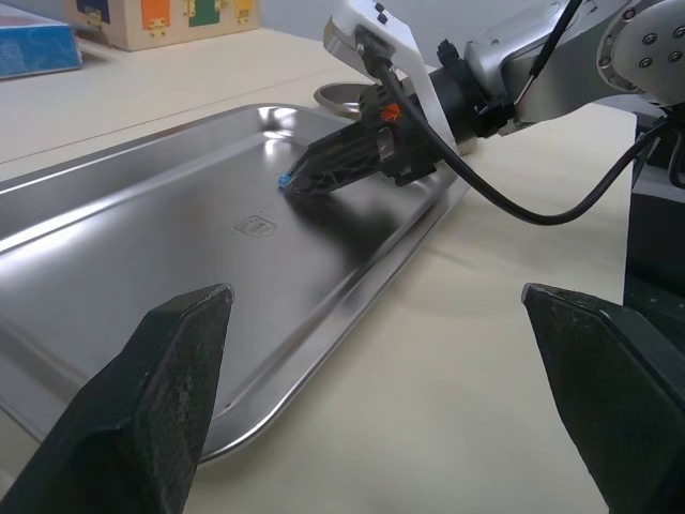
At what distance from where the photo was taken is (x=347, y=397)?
0.560 feet

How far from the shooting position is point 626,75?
0.219 metres

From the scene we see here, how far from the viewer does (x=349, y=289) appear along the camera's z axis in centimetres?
22.0

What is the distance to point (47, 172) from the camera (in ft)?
0.779

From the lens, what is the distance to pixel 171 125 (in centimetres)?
37.1

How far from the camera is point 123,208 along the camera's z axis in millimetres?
259

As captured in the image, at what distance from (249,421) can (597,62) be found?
244 mm

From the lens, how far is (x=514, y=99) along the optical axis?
0.811 feet

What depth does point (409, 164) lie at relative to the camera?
25.4cm

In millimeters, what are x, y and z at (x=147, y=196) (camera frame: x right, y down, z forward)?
(-128, -40, 273)

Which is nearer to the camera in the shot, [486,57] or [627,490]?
[627,490]

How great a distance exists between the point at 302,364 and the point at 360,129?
163mm

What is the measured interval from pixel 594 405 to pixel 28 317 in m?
0.211

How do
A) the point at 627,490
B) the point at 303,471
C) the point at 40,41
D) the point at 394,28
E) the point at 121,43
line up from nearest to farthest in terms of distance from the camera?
the point at 627,490 → the point at 303,471 → the point at 394,28 → the point at 40,41 → the point at 121,43

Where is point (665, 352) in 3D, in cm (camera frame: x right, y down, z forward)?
(4.9, 1.5, 6.4)

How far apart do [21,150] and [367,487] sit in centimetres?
32.6

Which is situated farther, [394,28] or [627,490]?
[394,28]

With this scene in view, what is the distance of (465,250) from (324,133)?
0.568 feet

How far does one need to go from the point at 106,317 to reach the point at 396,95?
0.570ft

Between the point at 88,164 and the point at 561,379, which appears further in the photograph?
the point at 88,164

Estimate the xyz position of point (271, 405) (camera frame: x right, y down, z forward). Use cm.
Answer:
(-2.4, 4.8, 13.7)

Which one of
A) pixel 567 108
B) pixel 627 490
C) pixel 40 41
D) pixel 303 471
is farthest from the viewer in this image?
pixel 40 41

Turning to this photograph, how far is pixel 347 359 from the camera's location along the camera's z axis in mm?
186
